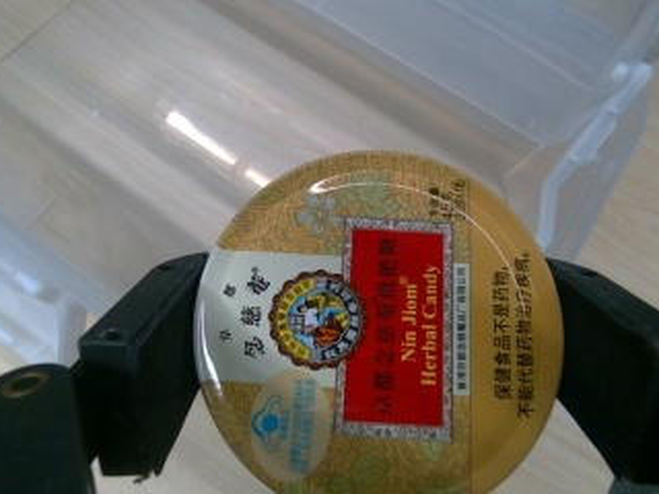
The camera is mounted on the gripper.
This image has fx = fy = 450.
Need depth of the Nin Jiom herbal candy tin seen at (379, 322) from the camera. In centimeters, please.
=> 7.9cm
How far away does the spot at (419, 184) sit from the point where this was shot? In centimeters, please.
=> 8.3cm
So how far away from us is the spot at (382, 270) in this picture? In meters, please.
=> 0.080m
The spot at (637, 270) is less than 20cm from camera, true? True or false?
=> false
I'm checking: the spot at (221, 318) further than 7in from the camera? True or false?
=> false
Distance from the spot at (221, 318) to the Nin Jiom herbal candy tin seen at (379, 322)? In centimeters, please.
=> 2.8cm
